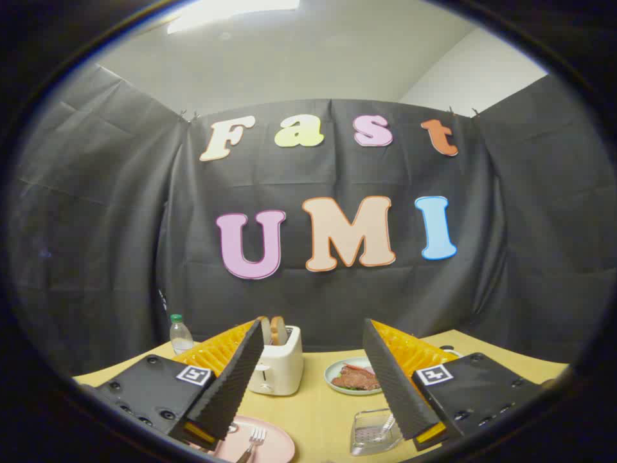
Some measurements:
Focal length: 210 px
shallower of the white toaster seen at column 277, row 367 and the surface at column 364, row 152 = white toaster seen at column 277, row 367
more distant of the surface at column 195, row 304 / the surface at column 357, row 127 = surface at column 357, row 127
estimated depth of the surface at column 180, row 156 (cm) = 91.0
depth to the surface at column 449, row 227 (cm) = 74.4
